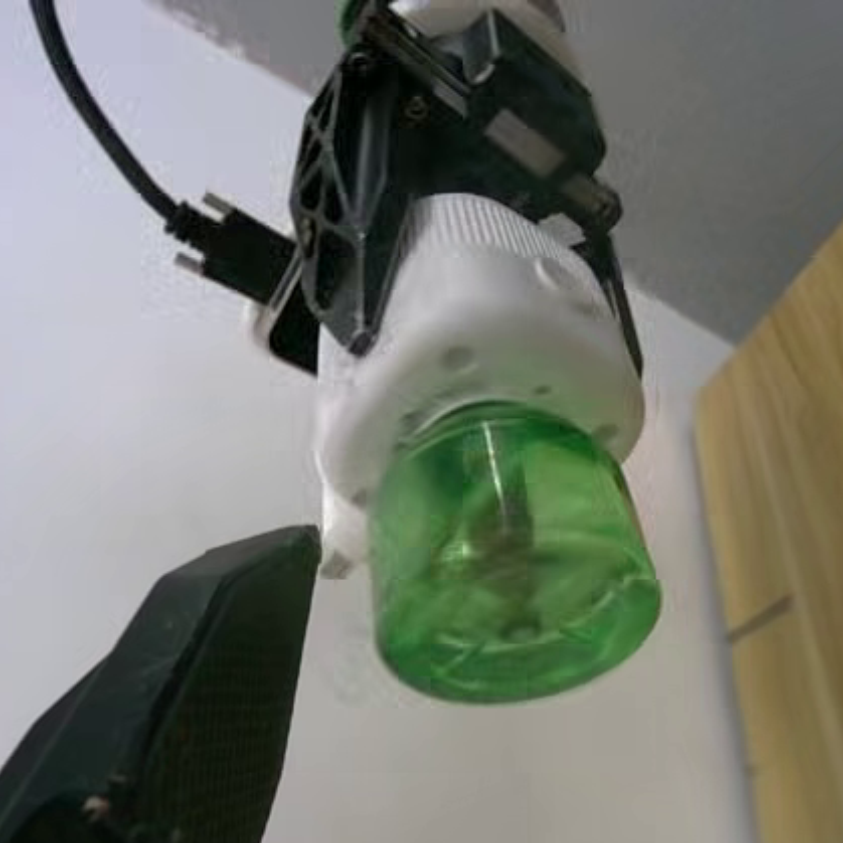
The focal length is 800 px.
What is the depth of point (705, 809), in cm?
35.5
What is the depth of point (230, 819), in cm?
7.1
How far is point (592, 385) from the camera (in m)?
0.135
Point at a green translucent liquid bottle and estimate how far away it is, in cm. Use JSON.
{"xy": [512, 568], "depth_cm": 11.5}
